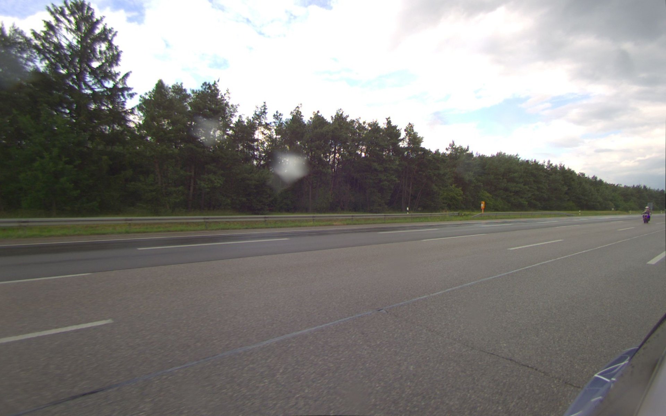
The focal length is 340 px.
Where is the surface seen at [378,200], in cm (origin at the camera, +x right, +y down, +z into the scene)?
(671, -47, 4606)

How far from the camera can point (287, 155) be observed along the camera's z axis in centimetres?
3889

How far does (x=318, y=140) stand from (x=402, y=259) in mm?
30664

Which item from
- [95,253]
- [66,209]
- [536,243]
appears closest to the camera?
[95,253]

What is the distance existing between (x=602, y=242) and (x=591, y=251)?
4.04 m

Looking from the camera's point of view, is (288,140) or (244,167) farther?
(288,140)

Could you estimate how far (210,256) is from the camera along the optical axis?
31.5 ft

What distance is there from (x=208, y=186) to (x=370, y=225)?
44.5 ft

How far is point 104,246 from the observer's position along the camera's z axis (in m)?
11.5

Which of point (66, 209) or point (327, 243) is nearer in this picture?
point (327, 243)

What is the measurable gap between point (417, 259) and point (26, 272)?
9.09 m

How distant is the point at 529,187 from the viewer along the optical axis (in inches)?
3107

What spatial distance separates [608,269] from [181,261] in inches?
410

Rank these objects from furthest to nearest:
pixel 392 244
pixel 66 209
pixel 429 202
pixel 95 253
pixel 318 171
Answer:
pixel 429 202
pixel 318 171
pixel 66 209
pixel 392 244
pixel 95 253

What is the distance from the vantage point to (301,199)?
133ft

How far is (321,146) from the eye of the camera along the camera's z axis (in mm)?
39370

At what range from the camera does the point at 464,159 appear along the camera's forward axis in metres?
68.3

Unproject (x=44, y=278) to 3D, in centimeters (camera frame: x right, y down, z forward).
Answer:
(-554, 140, 672)

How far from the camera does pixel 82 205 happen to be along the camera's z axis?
24583 mm

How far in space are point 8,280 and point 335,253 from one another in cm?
737

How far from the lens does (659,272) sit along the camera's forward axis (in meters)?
7.70

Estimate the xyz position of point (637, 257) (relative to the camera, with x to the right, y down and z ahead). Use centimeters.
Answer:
(903, 150, 1007)

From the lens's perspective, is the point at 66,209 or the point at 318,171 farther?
the point at 318,171
